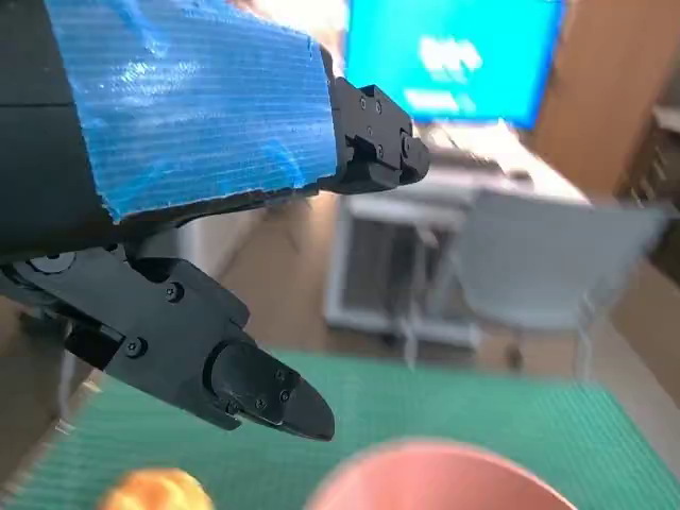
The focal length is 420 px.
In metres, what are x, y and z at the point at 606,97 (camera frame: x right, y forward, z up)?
(1.975, 3.044, 1.184)

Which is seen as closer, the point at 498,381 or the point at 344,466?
the point at 344,466

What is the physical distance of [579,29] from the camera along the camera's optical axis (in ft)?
9.357

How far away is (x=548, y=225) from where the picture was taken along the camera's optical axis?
0.937m

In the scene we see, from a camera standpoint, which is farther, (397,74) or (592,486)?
(397,74)

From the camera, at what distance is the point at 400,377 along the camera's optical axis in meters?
0.508

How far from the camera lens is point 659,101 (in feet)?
9.969

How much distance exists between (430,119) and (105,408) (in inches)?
42.86

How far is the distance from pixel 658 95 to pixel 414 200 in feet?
9.891

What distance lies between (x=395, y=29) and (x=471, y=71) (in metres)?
0.242

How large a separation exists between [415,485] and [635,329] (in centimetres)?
229.7

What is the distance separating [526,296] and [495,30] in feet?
2.328

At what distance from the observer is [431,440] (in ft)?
1.396

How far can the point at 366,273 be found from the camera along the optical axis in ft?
4.922

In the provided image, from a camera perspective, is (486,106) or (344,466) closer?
(344,466)

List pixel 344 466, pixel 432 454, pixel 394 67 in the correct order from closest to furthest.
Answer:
pixel 432 454
pixel 344 466
pixel 394 67

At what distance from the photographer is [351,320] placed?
1.590 metres

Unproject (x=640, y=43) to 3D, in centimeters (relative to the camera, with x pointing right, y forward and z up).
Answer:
(209.8, 287.3, 149.3)

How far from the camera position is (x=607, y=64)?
2.944 meters

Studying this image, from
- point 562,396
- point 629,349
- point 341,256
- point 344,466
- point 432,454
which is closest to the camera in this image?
point 432,454

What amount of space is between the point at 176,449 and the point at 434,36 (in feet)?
3.684

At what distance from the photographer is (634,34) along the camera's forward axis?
285.2 cm

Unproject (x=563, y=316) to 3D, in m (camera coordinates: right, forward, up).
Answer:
(0.581, 1.068, -0.151)
